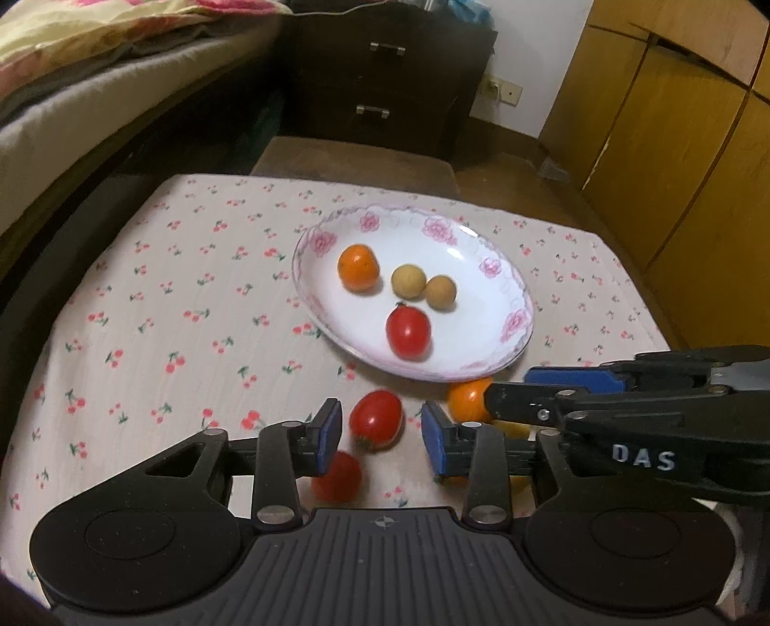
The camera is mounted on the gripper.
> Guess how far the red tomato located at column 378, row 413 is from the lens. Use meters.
That's 0.195 meters.
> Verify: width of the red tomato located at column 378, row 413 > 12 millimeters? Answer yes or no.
Yes.
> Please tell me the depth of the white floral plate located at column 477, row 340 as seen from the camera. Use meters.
Around 0.267 meters.
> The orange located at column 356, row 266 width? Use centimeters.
I'd say 3.0 centimeters.
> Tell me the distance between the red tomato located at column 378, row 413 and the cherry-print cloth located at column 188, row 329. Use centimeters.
About 14.3 centimeters.
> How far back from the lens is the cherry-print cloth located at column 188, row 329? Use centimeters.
Roughly 22.4 centimeters from the viewpoint.
